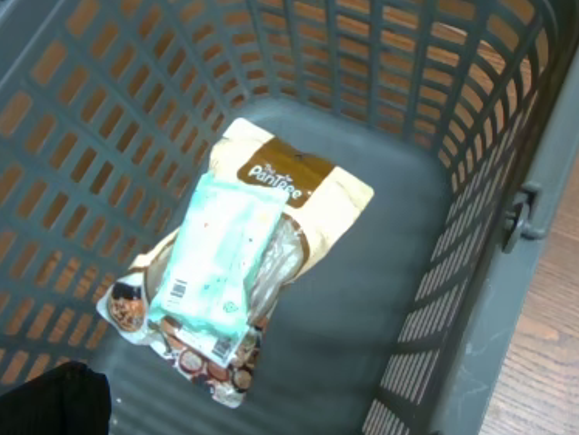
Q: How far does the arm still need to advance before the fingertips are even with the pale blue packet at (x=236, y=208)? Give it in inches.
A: In the pointing direction, the distance still to close between the jaws and the pale blue packet at (x=236, y=208) is 12.0 inches.
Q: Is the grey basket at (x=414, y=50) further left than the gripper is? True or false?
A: False.
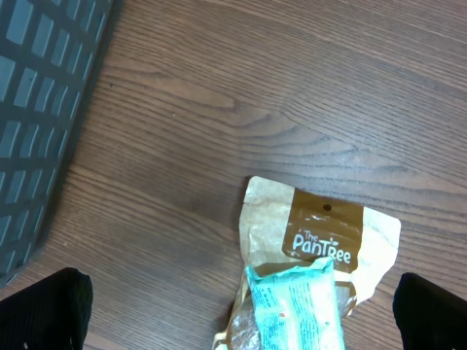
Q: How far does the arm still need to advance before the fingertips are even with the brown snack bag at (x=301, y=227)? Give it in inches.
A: In the pointing direction, the distance still to close between the jaws and the brown snack bag at (x=301, y=227) is 6.5 inches.
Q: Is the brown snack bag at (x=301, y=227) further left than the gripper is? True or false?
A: False.
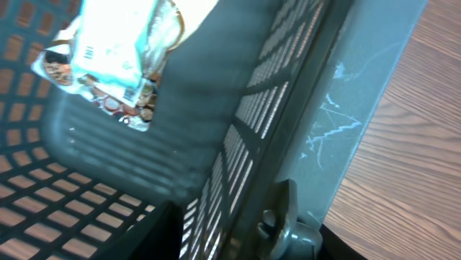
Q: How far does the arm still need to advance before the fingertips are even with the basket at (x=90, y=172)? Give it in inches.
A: In the pointing direction, the distance still to close between the jaws and the basket at (x=90, y=172) is 7.2 inches.
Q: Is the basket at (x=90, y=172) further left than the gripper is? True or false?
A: True.
